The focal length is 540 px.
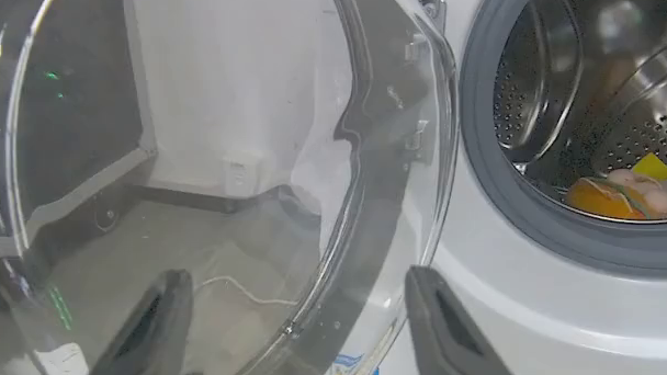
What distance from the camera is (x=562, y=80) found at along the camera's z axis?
2.693ft

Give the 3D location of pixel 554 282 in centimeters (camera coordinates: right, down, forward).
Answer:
(21.9, 9.5, 53.5)

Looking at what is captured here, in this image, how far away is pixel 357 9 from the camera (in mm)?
253

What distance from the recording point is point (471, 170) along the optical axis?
518 mm

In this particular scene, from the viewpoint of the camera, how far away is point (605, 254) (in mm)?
511

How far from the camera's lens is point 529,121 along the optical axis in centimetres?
85.7

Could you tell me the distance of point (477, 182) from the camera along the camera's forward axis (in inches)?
20.58

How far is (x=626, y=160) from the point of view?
819mm

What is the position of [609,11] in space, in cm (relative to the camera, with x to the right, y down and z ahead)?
(37.3, -23.7, 76.9)

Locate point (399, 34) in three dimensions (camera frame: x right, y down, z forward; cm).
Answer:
(3.0, -7.0, 25.9)

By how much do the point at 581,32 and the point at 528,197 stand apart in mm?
393

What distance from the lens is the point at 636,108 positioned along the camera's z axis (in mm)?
801

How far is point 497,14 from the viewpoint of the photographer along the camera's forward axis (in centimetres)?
46.1
